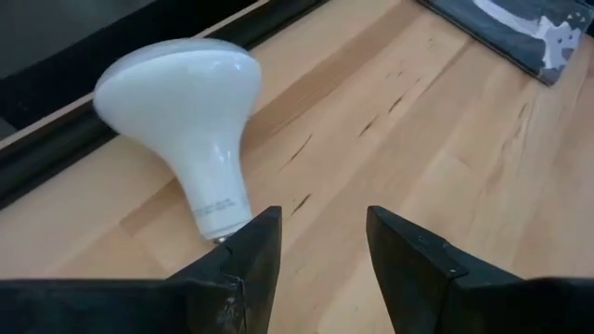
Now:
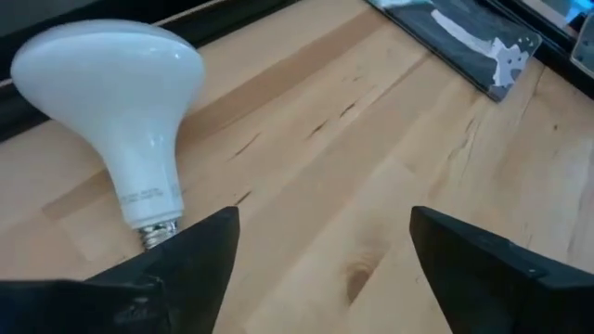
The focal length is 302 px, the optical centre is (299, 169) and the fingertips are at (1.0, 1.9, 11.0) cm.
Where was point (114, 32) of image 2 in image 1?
[181, 52]
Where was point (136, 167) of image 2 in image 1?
[207, 180]
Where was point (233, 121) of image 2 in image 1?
[285, 124]
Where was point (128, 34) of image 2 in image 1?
[194, 52]
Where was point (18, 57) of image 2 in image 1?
[99, 86]
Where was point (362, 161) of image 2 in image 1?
[415, 157]
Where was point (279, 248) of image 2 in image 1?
[343, 249]
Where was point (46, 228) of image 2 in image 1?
[126, 243]
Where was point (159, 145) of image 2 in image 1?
[226, 157]
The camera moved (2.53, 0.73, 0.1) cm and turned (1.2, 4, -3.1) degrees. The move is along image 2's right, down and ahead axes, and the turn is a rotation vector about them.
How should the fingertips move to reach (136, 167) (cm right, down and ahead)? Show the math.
In image 1: (207, 180)
Lens distortion: small
Without the rotation = (207, 180) rotated by (-1.2, -4, 3.1) degrees = (183, 181)
Parallax in x = 183 − 136 = 47 px
Pixels from centre = 183 − 299 = -116 px
Depth = (focal length × move right − pixels from centre × move ahead) / parallax = (302 × 2.53 − (-116) × 0.1) / 47 = (764.06 − (-11.6)) / 47 = 775.66 / 47 = 16.5 cm
Right of the camera = (x − centre x) × depth / focal length = (136 − 299) × 16.5 / 302 = -8.9 cm
Down from the camera = (y − centre y) × depth / focal length = (167 − 169) × 16.5 / 302 = -0.1 cm
Offset = (right, down, depth) − fingertips = (-8.9, -0.1, 16.5) − (1.0, 1.9, 11.0) = (-9.9, -2.0, 5.5) cm
Between the fingers? no
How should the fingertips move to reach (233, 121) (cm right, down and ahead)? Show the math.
In image 1: (285, 124)
Lens distortion: small
Without the rotation = (285, 124) rotated by (-1.2, -4, 3.1) degrees = (266, 129)
Parallax in x = 266 − 233 = 33 px
Pixels from centre = 266 − 299 = -33 px
Depth = (focal length × move right − pixels from centre × move ahead) / parallax = (302 × 2.53 − (-33) × 0.1) / 33 = (764.06 − (-3.3)) / 33 = 767.36 / 33 = 23.3 cm
Right of the camera = (x − centre x) × depth / focal length = (233 − 299) × 23.3 / 302 = -5.1 cm
Down from the camera = (y − centre y) × depth / focal length = (121 − 169) × 23.3 / 302 = -3.7 cm
Offset = (right, down, depth) − fingertips = (-5.1, -3.7, 23.3) − (1.0, 1.9, 11.0) = (-6.1, -5.6, 12.3) cm
Between the fingers? no
